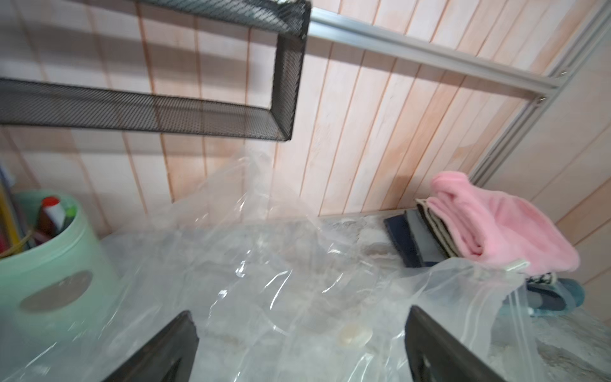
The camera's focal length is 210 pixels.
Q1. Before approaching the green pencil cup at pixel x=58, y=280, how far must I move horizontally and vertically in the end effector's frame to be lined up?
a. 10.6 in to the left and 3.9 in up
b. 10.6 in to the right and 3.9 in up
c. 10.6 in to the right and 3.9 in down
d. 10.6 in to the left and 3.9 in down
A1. d.

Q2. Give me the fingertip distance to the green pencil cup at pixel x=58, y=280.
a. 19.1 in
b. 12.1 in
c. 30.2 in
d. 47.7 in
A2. b.

